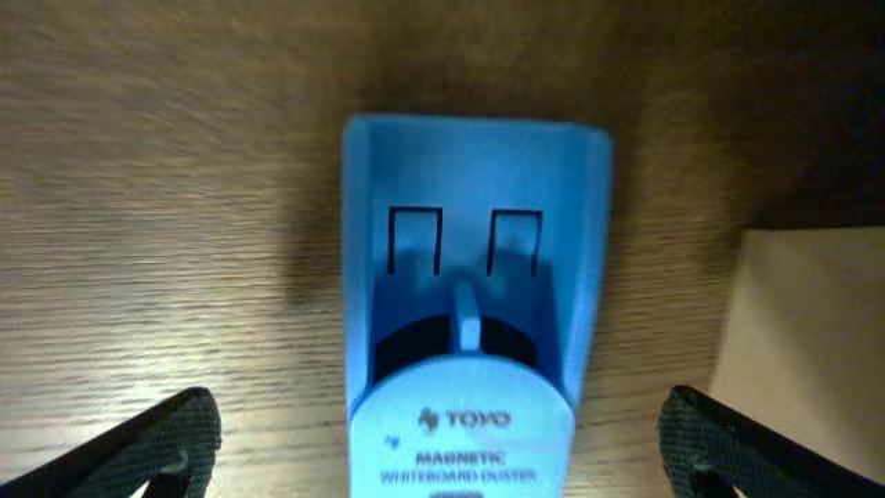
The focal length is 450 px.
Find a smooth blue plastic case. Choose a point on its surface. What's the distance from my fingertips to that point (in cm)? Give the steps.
Where the fingertips would meet: pixel (439, 409), depth ≈ 9.5 cm
Smooth blue plastic case: pixel (474, 195), depth ≈ 9.9 cm
Forward = object depth - fingertip depth = 9.9 - 9.5 = 0.4 cm
Right of the fingertips ≈ 0.8 cm
Down from the fingertips ≈ -4.6 cm
Total distance = √(forward² + right² + down²) = √(0.4² + 0.8² + (-4.6)²) = 4.7 cm
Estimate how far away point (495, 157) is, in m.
0.10
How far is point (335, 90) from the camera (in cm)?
9.8
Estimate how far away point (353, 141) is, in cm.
8.6
